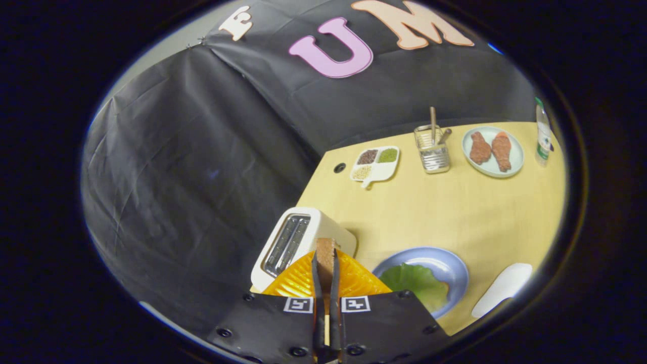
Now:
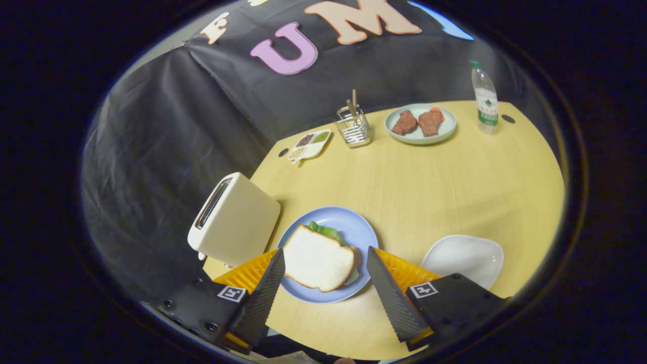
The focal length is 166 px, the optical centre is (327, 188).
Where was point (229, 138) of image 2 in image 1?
[272, 148]
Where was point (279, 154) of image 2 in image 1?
[334, 170]
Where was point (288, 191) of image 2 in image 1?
[361, 219]
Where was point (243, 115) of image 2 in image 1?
[286, 122]
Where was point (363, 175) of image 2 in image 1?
[448, 208]
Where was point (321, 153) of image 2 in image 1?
[393, 176]
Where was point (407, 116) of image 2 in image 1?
[480, 140]
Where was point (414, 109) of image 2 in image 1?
[483, 131]
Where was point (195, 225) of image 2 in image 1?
[260, 266]
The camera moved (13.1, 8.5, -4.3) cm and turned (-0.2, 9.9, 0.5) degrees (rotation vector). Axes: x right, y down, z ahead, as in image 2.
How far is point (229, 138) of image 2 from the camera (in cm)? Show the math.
In image 1: (272, 148)
Lens distortion: too large to triangulate
Depth by eye ~ 74.6 cm
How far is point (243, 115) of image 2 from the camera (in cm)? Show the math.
In image 1: (286, 122)
Lens distortion: too large to triangulate
Depth by eye ~ 80.2 cm
